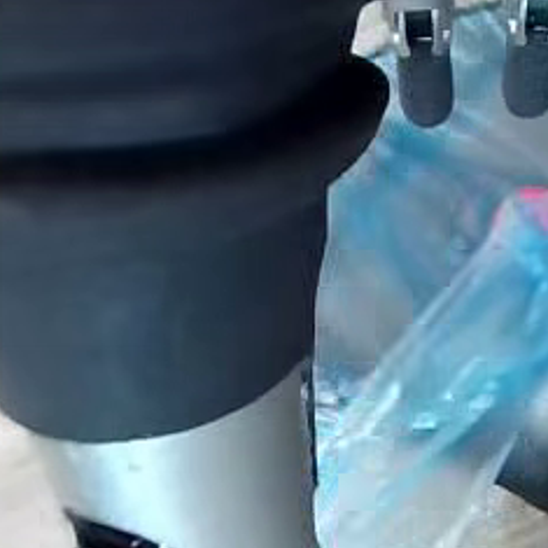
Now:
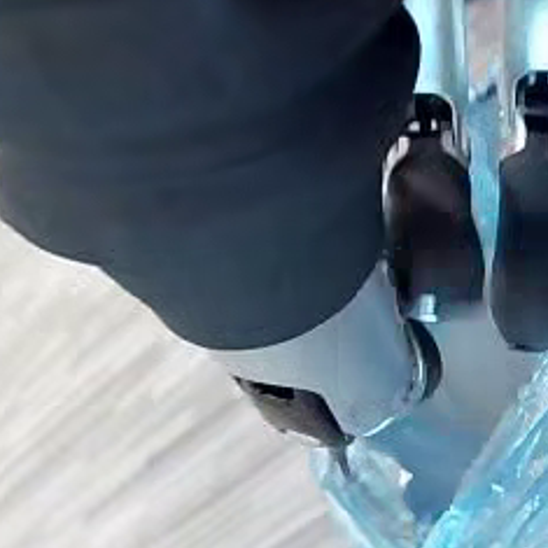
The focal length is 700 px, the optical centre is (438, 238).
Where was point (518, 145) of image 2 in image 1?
moved
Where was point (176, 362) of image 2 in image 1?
hidden
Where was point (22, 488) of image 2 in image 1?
out of view
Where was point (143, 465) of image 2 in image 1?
hidden
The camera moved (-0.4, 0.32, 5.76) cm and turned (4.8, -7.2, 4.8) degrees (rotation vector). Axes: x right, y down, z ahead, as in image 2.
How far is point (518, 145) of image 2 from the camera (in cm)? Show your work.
In image 1: it moved, so can't triangulate
Depth ≈ 13.5 cm
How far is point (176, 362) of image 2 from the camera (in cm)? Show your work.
In image 1: hidden, so can't triangulate
Depth ≈ 97.2 cm
